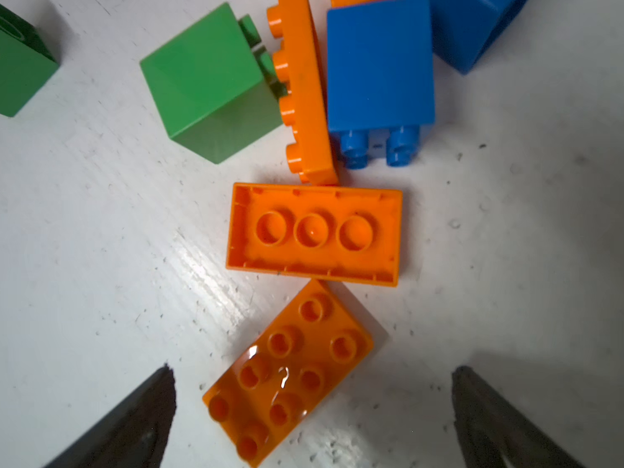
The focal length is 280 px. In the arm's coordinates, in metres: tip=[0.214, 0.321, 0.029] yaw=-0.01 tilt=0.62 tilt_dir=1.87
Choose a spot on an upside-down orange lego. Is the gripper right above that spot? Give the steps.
Upside-down orange lego: pixel (314, 234)
Spot straight below the gripper: (315, 373)
Offset right in the image ≈ 0.000 m
Offset up in the image ≈ 0.046 m
Image right, in the arm's axes = (cos(yaw), sin(yaw)) = (cos(-0.01), sin(-0.01)) = (1.000, -0.010)
Image up, in the arm's axes = (-sin(yaw), cos(yaw)) = (0.010, 1.000)
Move = offset right × image right + offset up × image up = 0.000 × (1.000, -0.010) + 0.046 × (0.010, 1.000) = (0.000, 0.046) m
Goal = tip + move = (0.214, 0.321) + (0.000, 0.046) = (0.214, 0.367) m
Length of the move = √(0.000² + 0.046²) = 0.046 m
Lined up (within 0.02 m)? 0.046 ≥ 0.02, so no
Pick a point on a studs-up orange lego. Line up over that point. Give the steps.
Studs-up orange lego: pixel (287, 377)
Spot straight below the gripper: (315, 373)
Offset right in the image ≈ -0.010 m
Offset up in the image ≈ -0.003 m
Image right, in the arm's axes = (cos(yaw), sin(yaw)) = (cos(-0.01), sin(-0.01)) = (1.000, -0.010)
Image up, in the arm's axes = (-sin(yaw), cos(yaw)) = (0.010, 1.000)
Move = offset right × image right + offset up × image up = -0.010 × (1.000, -0.010) + (-0.003) × (0.010, 1.000) = (-0.010, -0.003) m
Goal = tip + move = (0.214, 0.321) + (-0.010, -0.003) = (0.204, 0.318) m
Length of the move = √((-0.010)² + (-0.003)²) = 0.010 m
Lined up already (within 0.02 m)? 0.010 < 0.02, so yes
